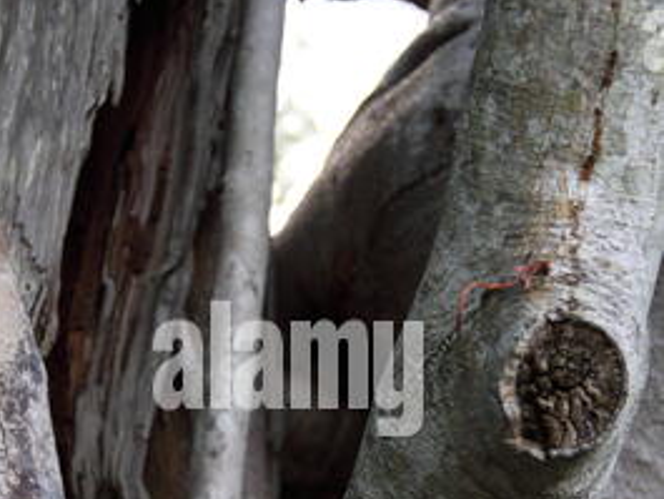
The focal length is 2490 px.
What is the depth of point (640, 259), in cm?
144.5
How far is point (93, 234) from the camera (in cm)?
201.7
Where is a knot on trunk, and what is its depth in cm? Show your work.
Position in the image: (565, 389)
Edge pixels: (539, 455), (590, 324)
Span in pixels = √((590 - 539)² + (455 - 324)²) = 141 px
Real span ≈ 7.8 cm
Distance = focal length × real span / span in pixels = 2490 × 7.8 / 141 = 137.7 cm
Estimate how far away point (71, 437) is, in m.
2.031
